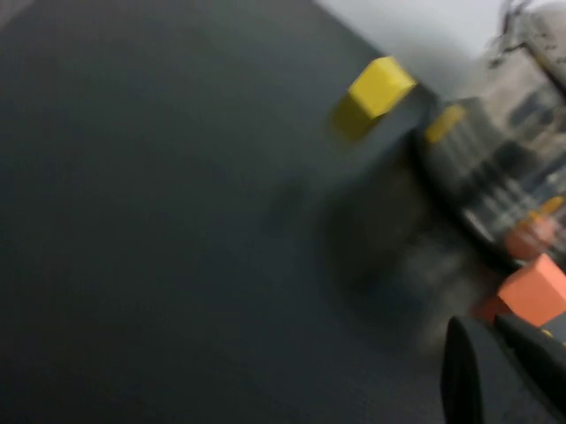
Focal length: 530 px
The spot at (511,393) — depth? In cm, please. 8.0 centimeters
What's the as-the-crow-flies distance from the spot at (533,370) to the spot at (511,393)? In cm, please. 1.5 centimeters
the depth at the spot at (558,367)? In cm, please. 8.8 centimeters
